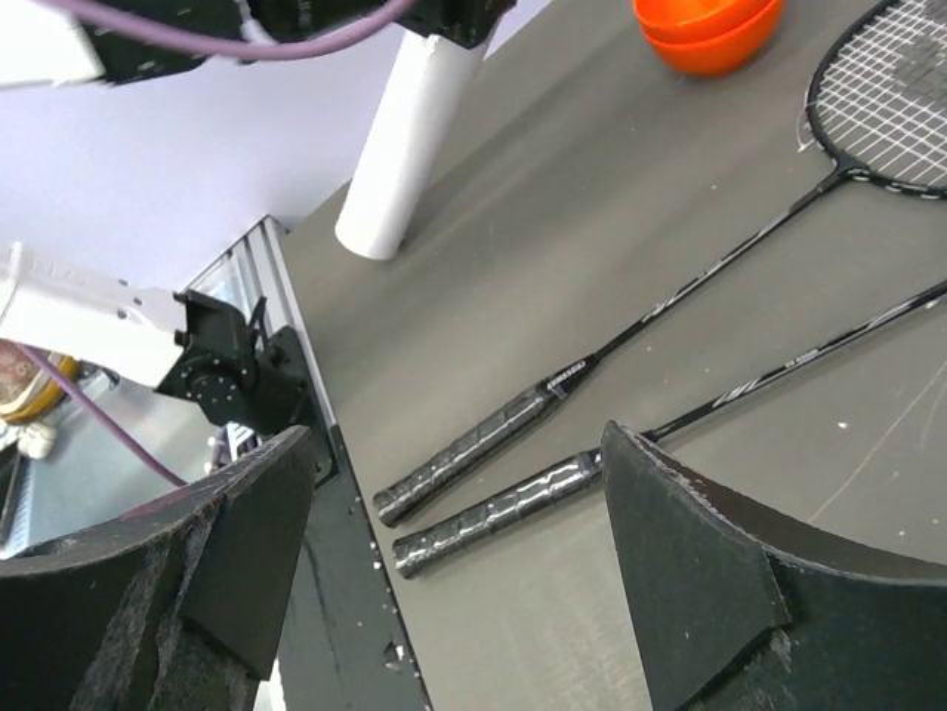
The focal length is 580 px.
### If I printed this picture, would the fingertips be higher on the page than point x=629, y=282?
No.

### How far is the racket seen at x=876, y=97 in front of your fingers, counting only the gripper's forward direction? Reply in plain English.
The fingertips would come level with the racket seen at x=876, y=97 after a forward move of 31.9 centimetres.

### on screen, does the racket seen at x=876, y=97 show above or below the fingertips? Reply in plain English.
In the 2D image, the racket seen at x=876, y=97 is above the fingertips.

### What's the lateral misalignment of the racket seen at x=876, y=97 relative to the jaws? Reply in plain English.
To be in line with the racket seen at x=876, y=97, the fingertips should slide 28.8 centimetres to the right.

